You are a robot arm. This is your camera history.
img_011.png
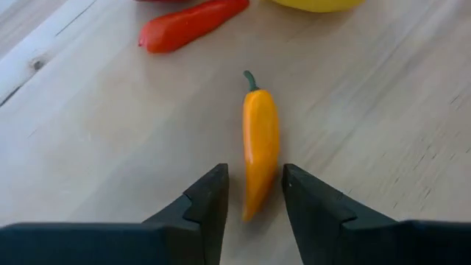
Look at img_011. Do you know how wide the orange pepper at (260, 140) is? Approximately 0.015 metres
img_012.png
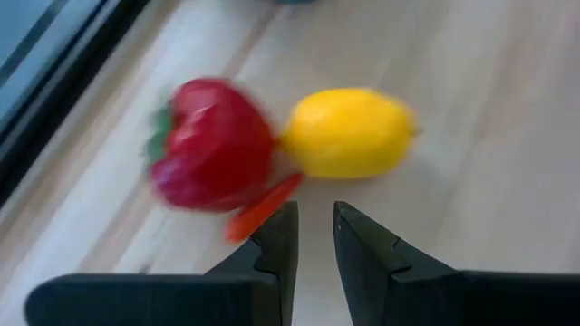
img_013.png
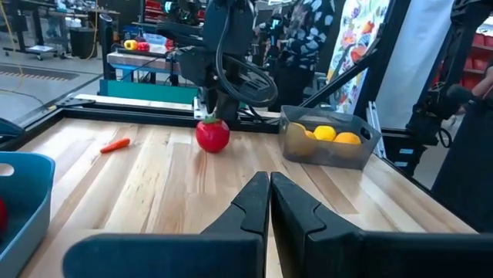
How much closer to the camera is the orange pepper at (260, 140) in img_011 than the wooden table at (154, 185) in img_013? 0.275 metres
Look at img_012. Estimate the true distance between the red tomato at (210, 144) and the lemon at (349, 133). Approximately 0.063 metres
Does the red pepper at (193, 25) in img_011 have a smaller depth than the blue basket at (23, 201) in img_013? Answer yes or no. Yes
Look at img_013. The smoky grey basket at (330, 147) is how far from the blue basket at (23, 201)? Approximately 0.475 metres
